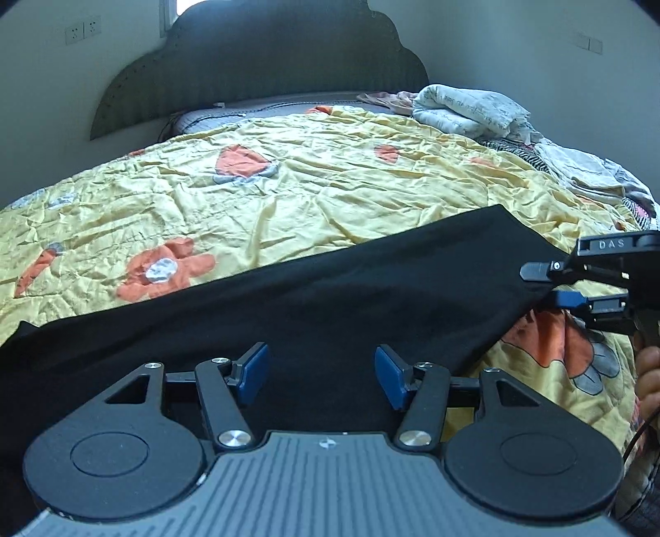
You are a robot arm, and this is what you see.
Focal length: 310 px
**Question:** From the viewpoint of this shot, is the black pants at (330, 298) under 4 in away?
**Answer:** No

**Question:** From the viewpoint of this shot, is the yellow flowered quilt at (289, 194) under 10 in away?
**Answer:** No

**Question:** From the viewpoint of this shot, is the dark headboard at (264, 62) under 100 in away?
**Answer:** Yes

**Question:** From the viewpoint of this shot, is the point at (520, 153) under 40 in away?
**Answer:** Yes

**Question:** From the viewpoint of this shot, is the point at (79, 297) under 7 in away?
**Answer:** No

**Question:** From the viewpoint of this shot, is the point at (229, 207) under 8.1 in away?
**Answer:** No

